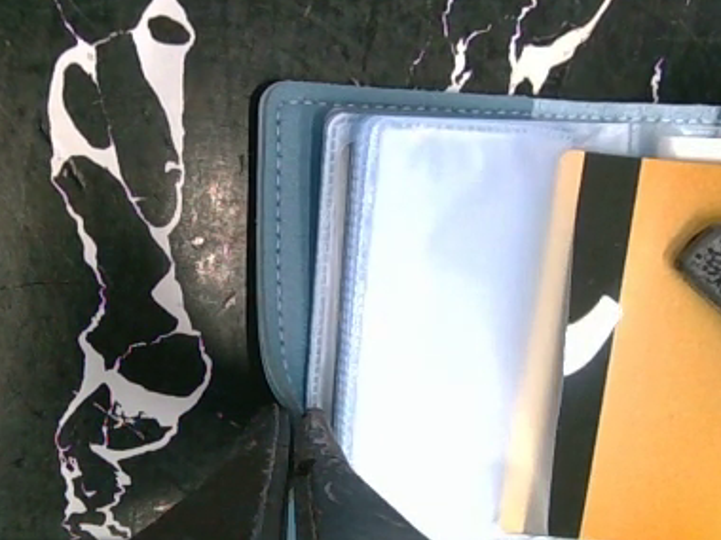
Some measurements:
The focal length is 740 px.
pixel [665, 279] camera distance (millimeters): 161
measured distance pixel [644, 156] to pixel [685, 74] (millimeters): 26
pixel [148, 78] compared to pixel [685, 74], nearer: pixel [148, 78]
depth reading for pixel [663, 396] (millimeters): 163
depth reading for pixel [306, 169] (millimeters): 143
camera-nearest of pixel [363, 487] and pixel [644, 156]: pixel [363, 487]
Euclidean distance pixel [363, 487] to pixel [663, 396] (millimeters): 90
